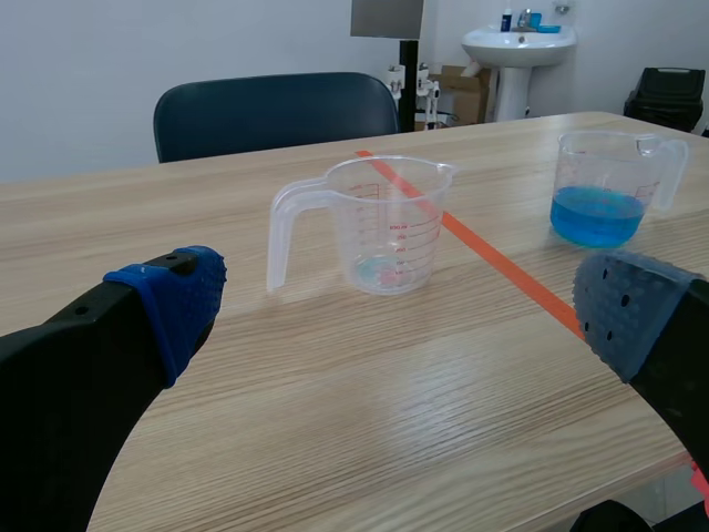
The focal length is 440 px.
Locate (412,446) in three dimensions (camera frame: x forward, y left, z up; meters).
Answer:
(0.229, -0.029, -0.091)

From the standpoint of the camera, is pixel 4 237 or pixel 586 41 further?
pixel 586 41

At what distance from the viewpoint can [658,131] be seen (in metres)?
0.740

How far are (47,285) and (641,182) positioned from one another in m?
0.506

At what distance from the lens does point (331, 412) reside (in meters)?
0.248

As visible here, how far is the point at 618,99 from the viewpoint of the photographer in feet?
7.271

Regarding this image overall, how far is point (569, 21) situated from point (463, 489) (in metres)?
2.321

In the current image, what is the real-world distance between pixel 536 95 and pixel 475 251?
2.017 meters

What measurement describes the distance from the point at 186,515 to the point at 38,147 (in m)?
1.498

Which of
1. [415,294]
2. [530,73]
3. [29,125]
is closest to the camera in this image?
[415,294]

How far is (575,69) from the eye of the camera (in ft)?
6.762

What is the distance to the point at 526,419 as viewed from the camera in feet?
0.795

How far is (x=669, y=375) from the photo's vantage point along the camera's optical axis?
0.081 m

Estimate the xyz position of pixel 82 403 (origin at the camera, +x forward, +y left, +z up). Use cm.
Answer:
(6.8, 4.4, -2.1)

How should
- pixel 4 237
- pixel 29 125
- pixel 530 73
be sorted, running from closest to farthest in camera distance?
pixel 4 237 < pixel 29 125 < pixel 530 73

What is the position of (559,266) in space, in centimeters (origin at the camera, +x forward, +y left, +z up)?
(37.7, -17.5, 0.6)

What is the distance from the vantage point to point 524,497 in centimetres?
20.5

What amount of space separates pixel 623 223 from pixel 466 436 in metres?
0.265

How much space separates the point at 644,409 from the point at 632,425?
0.053 feet

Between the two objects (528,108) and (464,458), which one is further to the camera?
(528,108)

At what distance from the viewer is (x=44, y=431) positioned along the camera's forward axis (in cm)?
6.1

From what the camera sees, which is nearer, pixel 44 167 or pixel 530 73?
pixel 44 167

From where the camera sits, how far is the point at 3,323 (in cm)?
32.2
